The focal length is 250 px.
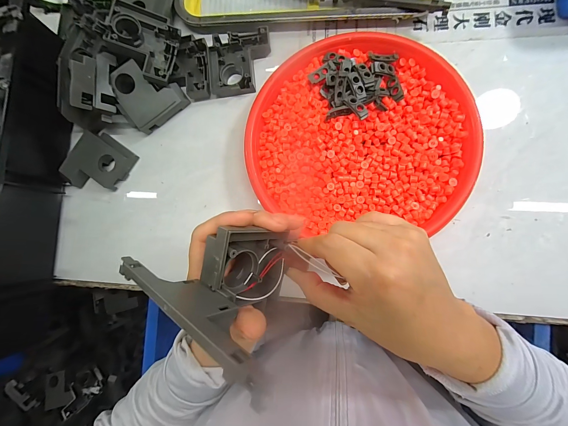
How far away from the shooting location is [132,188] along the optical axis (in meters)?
0.353

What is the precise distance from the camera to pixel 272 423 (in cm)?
18.0

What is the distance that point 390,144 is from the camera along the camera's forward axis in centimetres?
28.9

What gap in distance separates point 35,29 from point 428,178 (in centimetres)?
50.1

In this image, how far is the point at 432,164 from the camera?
27.9 centimetres

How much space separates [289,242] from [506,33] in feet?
1.226

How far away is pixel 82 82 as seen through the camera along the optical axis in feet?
0.940

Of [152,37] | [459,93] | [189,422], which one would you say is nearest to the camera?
[189,422]

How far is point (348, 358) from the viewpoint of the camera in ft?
0.774

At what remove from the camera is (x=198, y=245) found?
0.548 ft

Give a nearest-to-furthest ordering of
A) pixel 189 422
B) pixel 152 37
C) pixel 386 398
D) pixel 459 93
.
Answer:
1. pixel 386 398
2. pixel 189 422
3. pixel 459 93
4. pixel 152 37

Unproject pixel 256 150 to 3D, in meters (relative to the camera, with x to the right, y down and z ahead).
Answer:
(-0.033, -0.076, 0.303)

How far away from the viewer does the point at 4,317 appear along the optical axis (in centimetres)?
27.8

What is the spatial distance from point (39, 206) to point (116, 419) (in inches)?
10.57

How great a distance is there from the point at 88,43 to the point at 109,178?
192mm

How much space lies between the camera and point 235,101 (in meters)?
0.342

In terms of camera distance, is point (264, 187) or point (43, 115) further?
point (43, 115)

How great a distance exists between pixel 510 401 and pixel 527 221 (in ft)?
0.647

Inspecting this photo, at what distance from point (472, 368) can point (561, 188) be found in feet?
0.854

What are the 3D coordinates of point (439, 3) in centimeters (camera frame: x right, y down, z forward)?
(17.8, -23.9, 28.5)

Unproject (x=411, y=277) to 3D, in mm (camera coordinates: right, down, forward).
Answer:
(69, 35, 134)

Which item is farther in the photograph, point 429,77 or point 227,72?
point 227,72

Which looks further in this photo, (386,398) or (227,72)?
(227,72)
